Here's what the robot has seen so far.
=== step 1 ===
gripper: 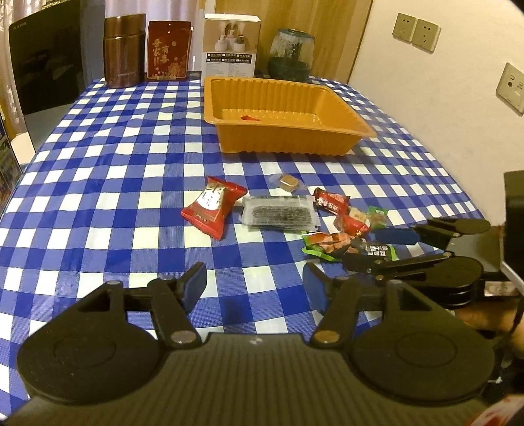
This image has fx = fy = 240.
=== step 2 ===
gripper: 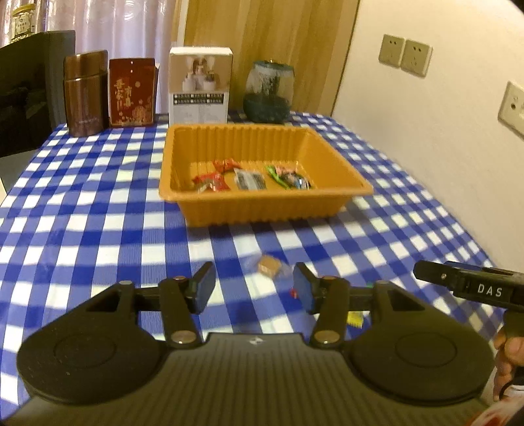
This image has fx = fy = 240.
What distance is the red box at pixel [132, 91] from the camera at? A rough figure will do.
Approximately 453 mm.
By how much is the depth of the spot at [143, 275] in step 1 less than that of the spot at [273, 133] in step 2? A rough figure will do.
230 mm.
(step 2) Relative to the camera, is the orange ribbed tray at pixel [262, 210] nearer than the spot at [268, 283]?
No.
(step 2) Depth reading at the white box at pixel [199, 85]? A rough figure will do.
Approximately 467 mm.
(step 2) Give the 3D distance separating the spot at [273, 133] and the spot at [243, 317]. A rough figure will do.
Approximately 330 mm.
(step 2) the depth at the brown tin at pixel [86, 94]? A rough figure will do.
Approximately 396 mm.
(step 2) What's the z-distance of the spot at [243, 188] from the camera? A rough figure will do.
Approximately 343 mm.
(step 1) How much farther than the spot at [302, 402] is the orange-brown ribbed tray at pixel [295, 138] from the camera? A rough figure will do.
Approximately 318 mm.
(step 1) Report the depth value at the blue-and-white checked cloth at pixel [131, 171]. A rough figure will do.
Approximately 305 mm.
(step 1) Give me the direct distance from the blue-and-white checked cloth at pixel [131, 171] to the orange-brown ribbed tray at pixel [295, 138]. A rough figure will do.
Approximately 244 mm.
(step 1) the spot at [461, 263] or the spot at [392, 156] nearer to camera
The spot at [461, 263].
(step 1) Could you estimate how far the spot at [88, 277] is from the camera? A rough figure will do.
Approximately 191 mm.
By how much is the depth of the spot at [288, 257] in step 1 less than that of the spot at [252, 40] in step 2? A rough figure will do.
299 mm.
